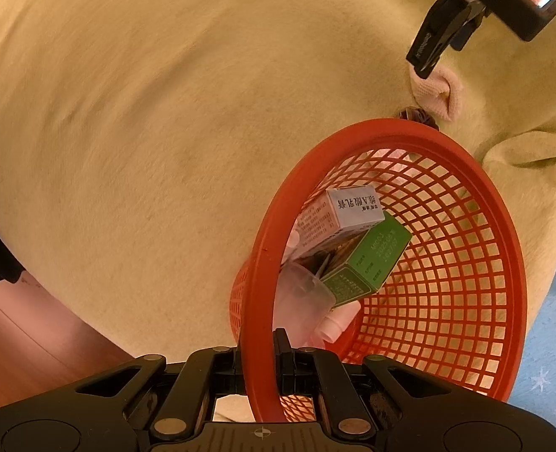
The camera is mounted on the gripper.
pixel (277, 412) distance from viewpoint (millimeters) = 86
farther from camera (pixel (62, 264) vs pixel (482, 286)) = pixel (62, 264)
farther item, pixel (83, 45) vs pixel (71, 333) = pixel (71, 333)
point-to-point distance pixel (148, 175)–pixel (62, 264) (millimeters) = 114
